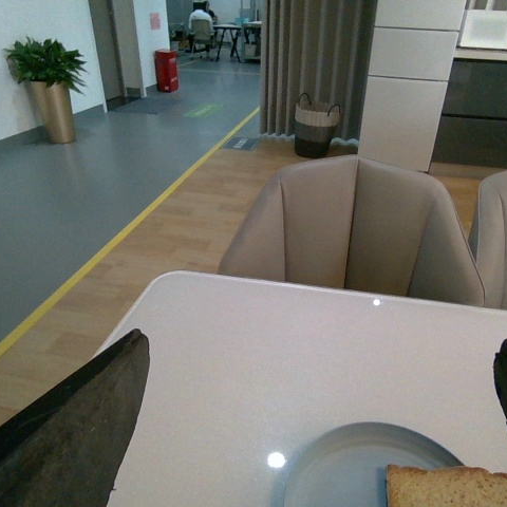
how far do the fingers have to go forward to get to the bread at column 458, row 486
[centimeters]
15.5 cm

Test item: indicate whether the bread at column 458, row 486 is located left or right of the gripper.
Right

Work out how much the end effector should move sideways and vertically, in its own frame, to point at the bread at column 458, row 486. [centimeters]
15.8 cm right; 31.1 cm down

